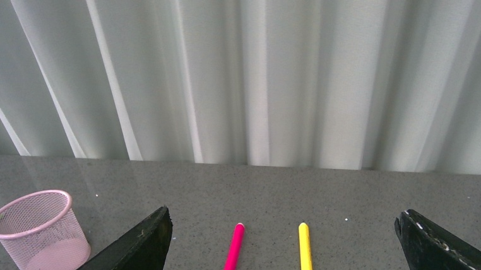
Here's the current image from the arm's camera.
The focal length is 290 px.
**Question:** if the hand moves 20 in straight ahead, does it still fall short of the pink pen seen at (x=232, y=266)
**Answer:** no

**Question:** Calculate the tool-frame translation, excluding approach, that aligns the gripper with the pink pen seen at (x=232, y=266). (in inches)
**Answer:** left: 1.9, then down: 10.5

